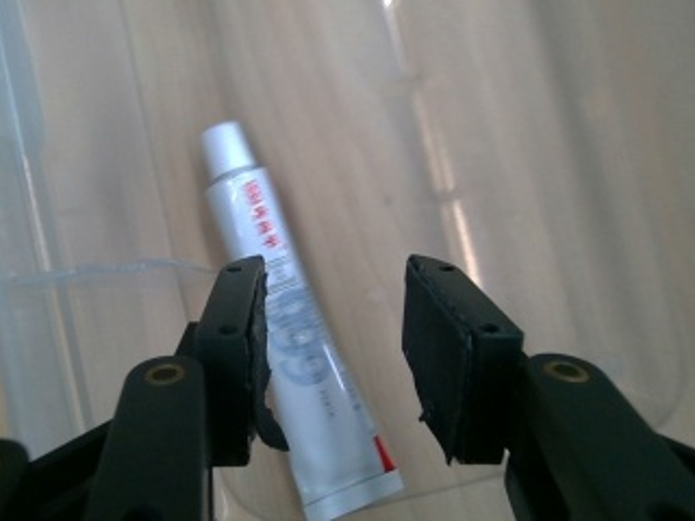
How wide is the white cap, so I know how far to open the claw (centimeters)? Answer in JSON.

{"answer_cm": 1.3}

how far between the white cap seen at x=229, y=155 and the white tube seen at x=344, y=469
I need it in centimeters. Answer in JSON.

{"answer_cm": 11.0}

